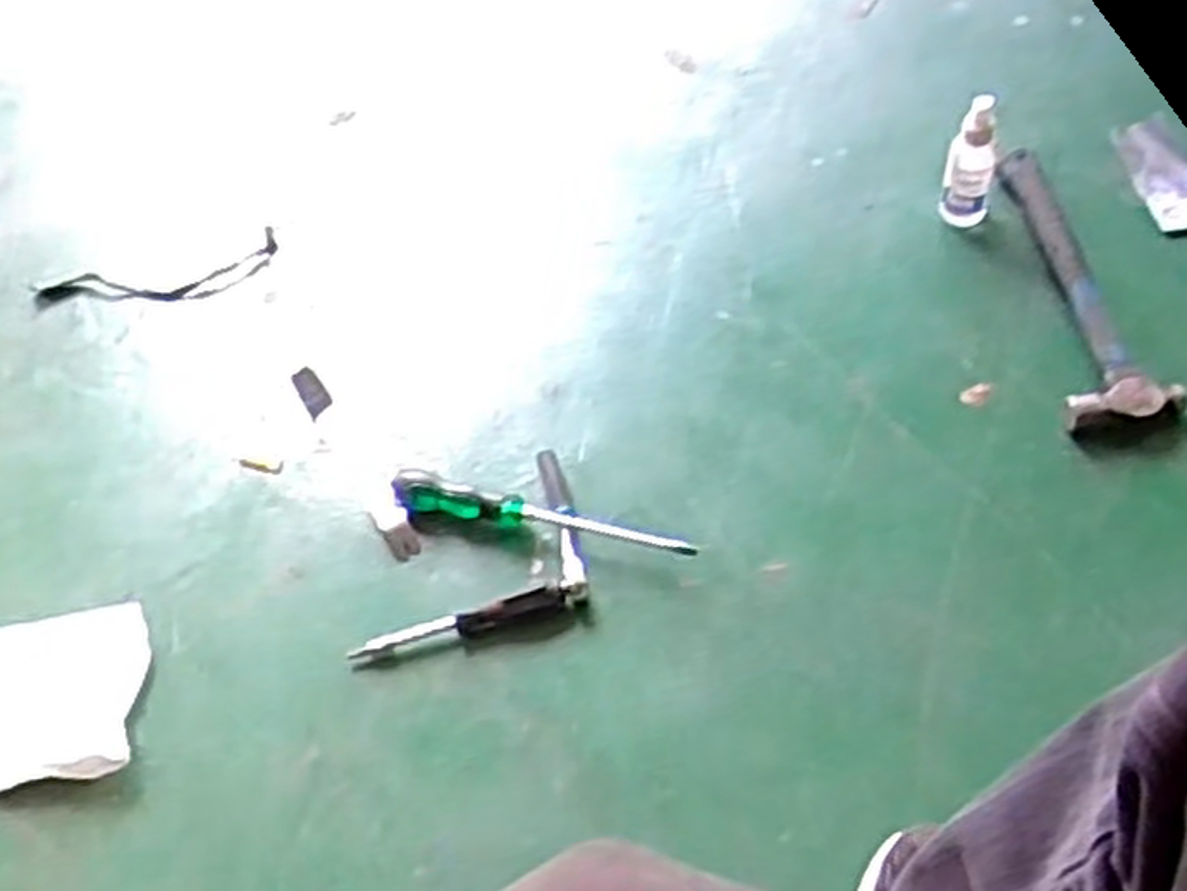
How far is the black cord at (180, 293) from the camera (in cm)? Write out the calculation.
Edges: (38, 306), (279, 244)
Real size across the line of sight ≈ 24.8 cm
Size in pixels = sqrt((279 - 38)^2 + (306 - 244)^2) = 249 px
Focal length ≈ 1230 px
Depth = focal length * real size / size in pixels = 1230 * 24.8 / 249 = 122.5 cm
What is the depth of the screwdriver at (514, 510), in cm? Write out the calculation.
Edges: (396, 500), (687, 541)
Real size across the line of sight ≈ 24.5 cm
Size in pixels = sqrt((687 - 396)^2 + (541 - 500)^2) = 294 px
Depth = focal length * real size / size in pixels = 1230 * 24.5 / 294 = 102.5 cm
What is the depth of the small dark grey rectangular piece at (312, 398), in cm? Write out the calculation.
Edges: (300, 369), (323, 412)
Real size across the line of sight ≈ 4.6 cm
Size in pixels = sqrt((323 - 300)^2 + (412 - 369)^2) = 49 px
Depth = focal length * real size / size in pixels = 1230 * 4.6 / 49 = 115.5 cm
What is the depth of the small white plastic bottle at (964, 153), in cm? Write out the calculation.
Edges: (983, 93), (958, 228)
Real size across the line of sight ≈ 12.9 cm
Size in pixels = sqrt((983 - 958)^2 + (228 - 93)^2) = 137 px
Depth = focal length * real size / size in pixels = 1230 * 12.9 / 137 = 115.8 cm
